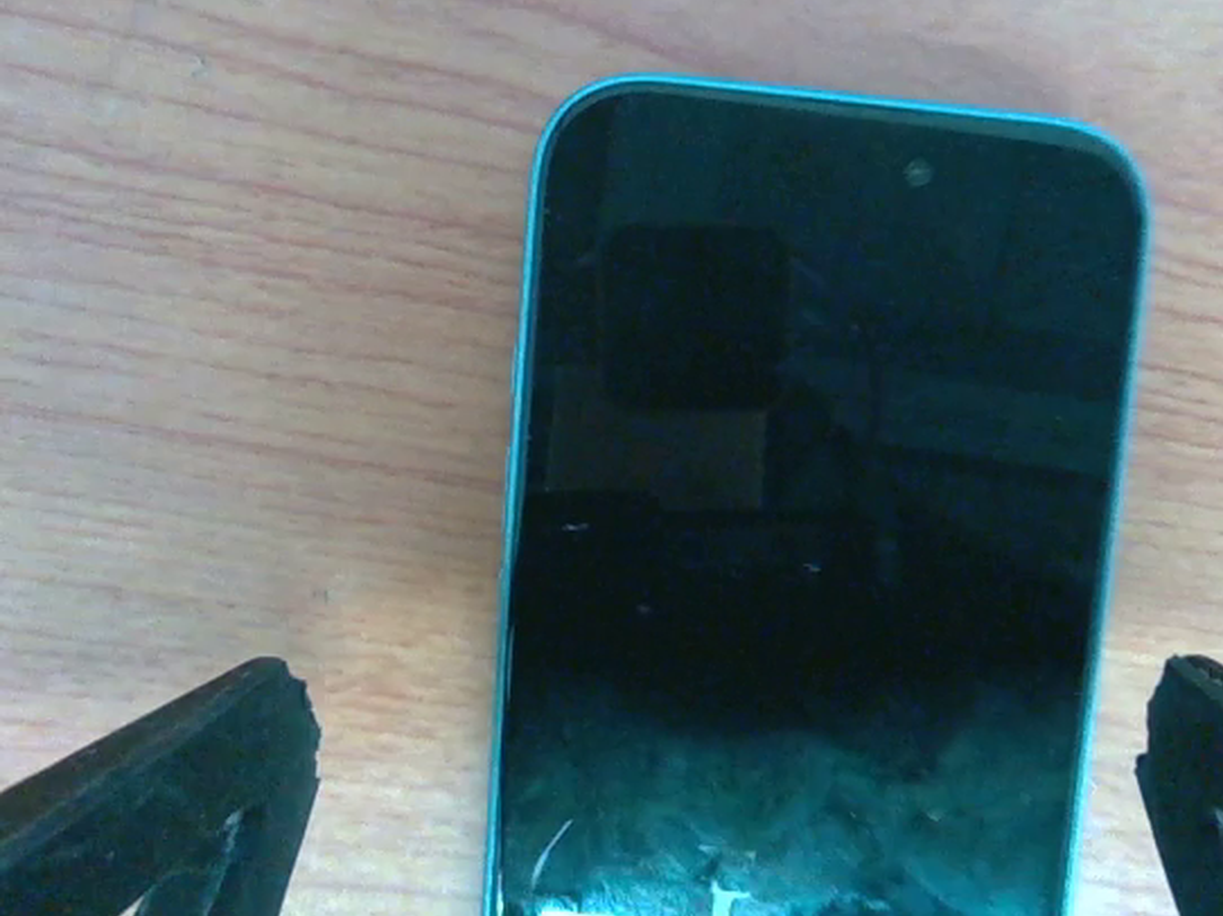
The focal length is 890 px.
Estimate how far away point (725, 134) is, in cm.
10.2
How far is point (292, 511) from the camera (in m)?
0.10
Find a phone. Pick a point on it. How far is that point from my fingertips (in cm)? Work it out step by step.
Where the fingertips would meet: pixel (727, 714), depth ≈ 9.5 cm
Phone: pixel (829, 326), depth ≈ 10.5 cm
Ahead = object depth - fingertip depth = 10.5 - 9.5 = 1.0 cm
Right of the fingertips ≈ 1.2 cm
Down from the fingertips ≈ -4.3 cm
Straight-line distance = √(ahead² + right² + down²) = √(1.0² + 1.2² + (-4.3)²) = 4.6 cm
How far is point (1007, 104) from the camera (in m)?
0.11
